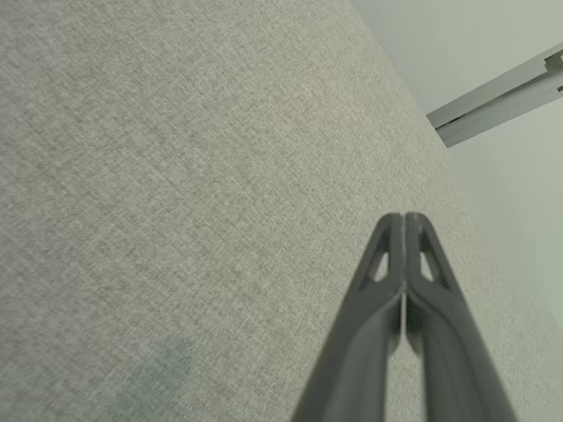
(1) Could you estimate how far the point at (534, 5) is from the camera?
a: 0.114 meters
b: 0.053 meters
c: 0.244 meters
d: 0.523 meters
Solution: d: 0.523 meters
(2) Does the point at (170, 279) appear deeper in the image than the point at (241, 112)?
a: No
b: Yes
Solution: a: No
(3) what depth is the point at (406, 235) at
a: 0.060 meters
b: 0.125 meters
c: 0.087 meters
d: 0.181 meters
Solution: c: 0.087 meters
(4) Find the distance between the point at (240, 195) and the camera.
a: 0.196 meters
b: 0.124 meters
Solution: a: 0.196 meters
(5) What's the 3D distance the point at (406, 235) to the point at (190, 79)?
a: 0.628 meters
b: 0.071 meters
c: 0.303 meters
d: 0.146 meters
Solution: d: 0.146 meters
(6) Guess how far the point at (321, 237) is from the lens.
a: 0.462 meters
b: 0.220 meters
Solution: b: 0.220 meters
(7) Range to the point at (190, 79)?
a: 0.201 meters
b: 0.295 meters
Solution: a: 0.201 meters
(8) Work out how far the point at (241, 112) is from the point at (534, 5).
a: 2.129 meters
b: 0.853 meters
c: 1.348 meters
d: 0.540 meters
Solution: d: 0.540 meters
